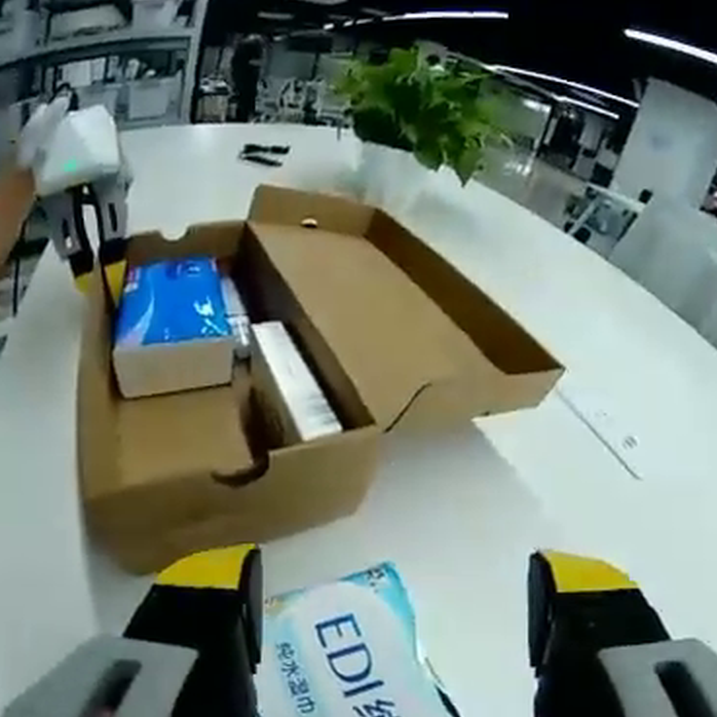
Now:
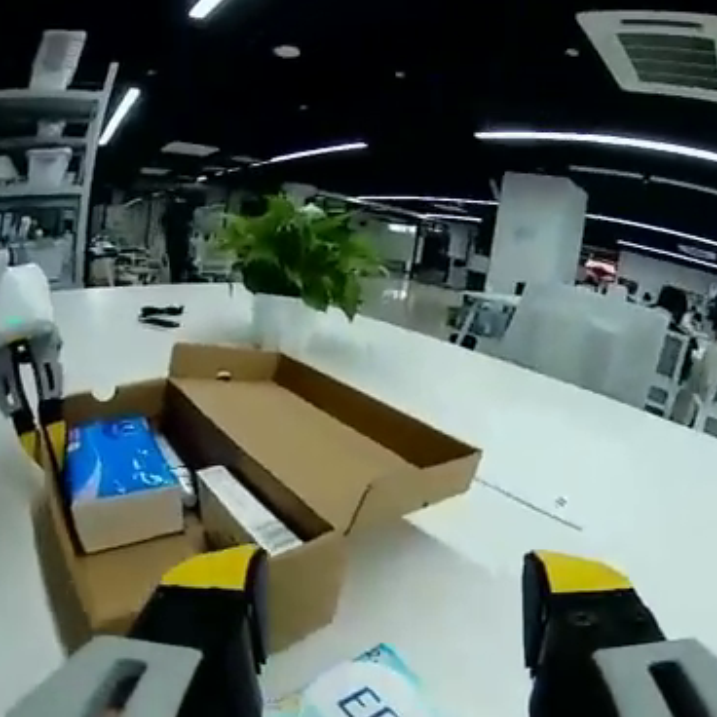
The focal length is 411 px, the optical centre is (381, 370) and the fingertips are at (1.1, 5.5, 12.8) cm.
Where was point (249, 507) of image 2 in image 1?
[297, 376]
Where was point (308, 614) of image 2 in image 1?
[331, 500]
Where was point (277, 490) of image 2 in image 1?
[330, 363]
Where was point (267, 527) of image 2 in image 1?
[311, 400]
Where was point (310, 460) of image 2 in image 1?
[376, 335]
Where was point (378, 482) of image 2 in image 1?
[438, 383]
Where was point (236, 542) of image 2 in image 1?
[277, 410]
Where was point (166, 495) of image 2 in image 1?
[217, 346]
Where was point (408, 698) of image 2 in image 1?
[389, 639]
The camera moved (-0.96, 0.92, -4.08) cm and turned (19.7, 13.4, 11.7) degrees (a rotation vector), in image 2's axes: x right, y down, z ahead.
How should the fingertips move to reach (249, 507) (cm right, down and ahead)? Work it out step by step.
Match in image 1: (297, 376)
Lens distortion: too large to triangulate
Depth by eye ≈ 27.0 cm
Right of the camera ≈ -9.4 cm
Down from the camera ≈ 9.7 cm
From the fingertips = (right, down, depth) - fingertips = (-9.4, 9.7, 27.0) - (1.1, 5.5, 12.8) = (-10.5, 4.2, 14.2) cm
Between the fingers? no
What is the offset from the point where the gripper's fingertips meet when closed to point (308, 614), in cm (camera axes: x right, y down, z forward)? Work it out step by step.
Match in image 1: (331, 500)
Lens distortion: too large to triangulate
Depth by eye ≈ 22.8 cm
Right of the camera ≈ -4.7 cm
Down from the camera ≈ 15.8 cm
From the fingertips = (right, down, depth) - fingertips = (-4.7, 15.8, 22.8) - (1.1, 5.5, 12.8) = (-5.8, 10.3, 10.0) cm
Between the fingers? no
